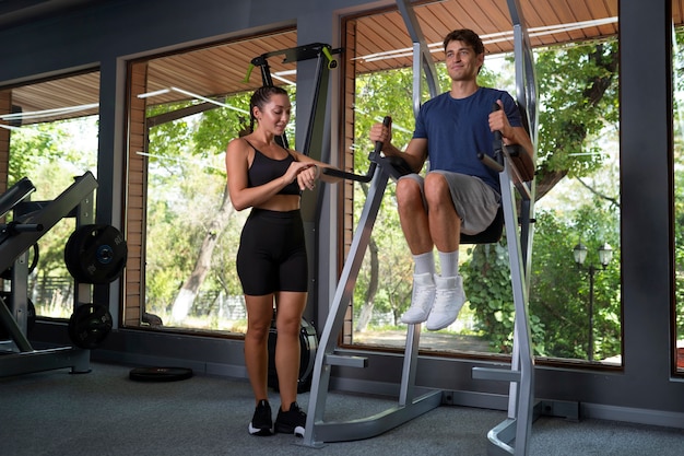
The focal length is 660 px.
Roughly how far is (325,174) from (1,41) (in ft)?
17.2

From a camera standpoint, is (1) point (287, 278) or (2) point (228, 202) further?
(2) point (228, 202)

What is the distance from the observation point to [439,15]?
14.4 ft

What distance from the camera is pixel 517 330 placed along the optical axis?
2.68m

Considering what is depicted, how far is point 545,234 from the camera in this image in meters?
3.87

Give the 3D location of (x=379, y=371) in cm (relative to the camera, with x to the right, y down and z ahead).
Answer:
(24, 93, 425)

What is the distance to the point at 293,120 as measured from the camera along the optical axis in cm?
485

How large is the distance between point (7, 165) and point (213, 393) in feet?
12.7

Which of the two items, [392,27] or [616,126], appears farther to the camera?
[392,27]

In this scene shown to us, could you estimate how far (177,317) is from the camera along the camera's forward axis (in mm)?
5270

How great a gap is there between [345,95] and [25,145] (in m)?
3.66

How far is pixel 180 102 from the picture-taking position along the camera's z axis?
5473 millimetres

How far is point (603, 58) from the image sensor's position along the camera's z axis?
3.79 meters

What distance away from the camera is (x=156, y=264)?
5.48 meters

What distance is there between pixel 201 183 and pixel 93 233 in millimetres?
953

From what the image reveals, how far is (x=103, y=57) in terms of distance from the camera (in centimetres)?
584

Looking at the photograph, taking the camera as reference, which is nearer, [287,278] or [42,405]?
[287,278]

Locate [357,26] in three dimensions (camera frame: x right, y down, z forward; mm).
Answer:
(113, -1430, 4664)

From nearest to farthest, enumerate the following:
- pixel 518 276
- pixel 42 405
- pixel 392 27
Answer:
pixel 518 276, pixel 42 405, pixel 392 27

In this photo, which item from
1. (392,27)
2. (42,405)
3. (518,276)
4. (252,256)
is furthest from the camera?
(392,27)

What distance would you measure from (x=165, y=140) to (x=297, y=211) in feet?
8.73

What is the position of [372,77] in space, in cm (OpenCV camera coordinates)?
(21, -105, 458)

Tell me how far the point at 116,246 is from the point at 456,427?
280 cm
